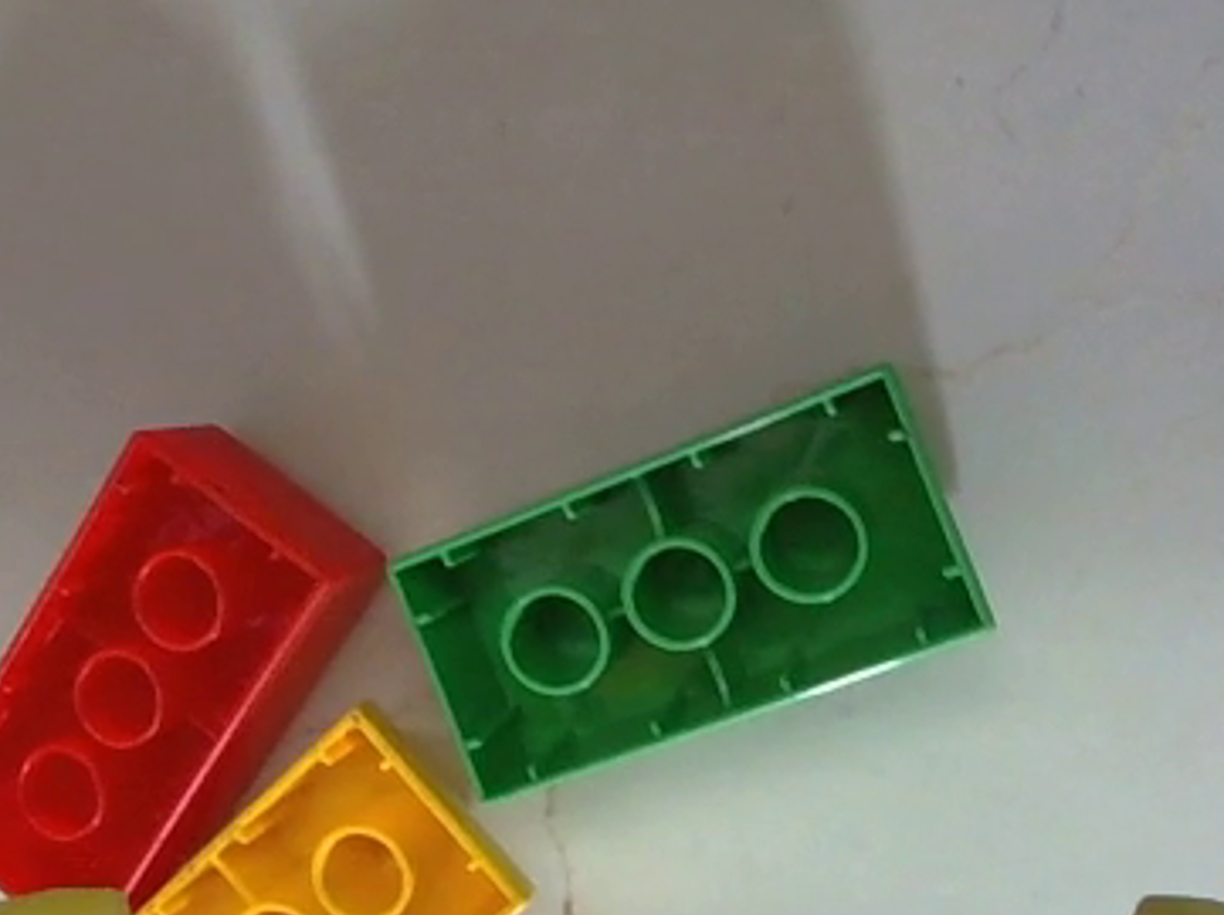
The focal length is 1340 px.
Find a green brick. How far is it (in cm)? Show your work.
Position in the image: (774, 560)
Endpoints: (443, 690), (942, 494)
Apparent size = √((942 - 443)² + (690 - 494)²) = 536 px
Real size ≈ 6.2 cm
Depth = focal length × real size / apparent size = 1340 × 6.2 / 536 = 15.5 cm
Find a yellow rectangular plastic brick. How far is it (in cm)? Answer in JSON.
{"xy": [354, 882], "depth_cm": 16.8}
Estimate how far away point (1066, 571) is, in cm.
16.4
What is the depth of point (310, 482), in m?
0.185
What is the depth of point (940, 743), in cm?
16.9
